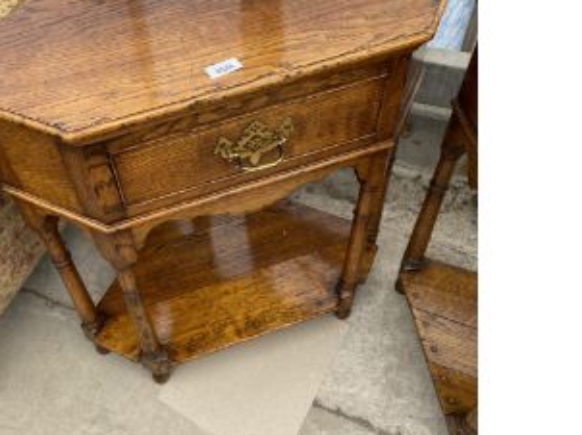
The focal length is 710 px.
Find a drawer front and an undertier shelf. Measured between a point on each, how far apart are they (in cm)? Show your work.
Drawer front: pixel (249, 145), depth: about 87.7 cm
Undertier shelf: pixel (230, 280), depth: about 136.0 cm
Gap across the image: about 25.4 cm
Depth gap = 136.0 - 87.7 = 48.3 cm
Total distance = sqrt(gap across the image^2 + depth gap^2) = sqrt(25.4^2 + 48.3^2) = 54.6 cm
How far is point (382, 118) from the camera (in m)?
0.923
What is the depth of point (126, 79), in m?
0.811
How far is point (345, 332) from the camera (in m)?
1.330
